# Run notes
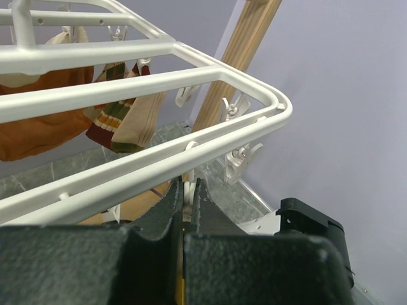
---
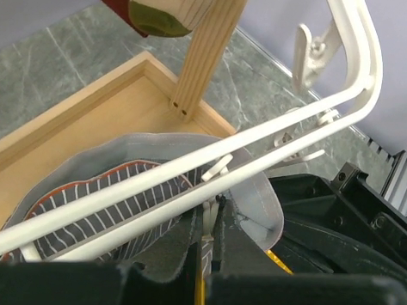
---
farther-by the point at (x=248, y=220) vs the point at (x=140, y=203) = 5 cm
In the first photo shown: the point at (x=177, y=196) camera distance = 11 cm
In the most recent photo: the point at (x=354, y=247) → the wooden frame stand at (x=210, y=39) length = 36 cm
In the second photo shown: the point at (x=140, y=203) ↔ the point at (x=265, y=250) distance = 8 cm
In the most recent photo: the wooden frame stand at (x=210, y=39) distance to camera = 46 cm
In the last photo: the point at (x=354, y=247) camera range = 17 cm
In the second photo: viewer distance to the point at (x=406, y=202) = 70 cm
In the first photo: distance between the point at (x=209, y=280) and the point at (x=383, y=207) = 80 cm
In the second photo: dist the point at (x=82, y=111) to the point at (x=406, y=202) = 68 cm
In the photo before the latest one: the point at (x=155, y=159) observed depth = 14 cm
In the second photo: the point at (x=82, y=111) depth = 57 cm
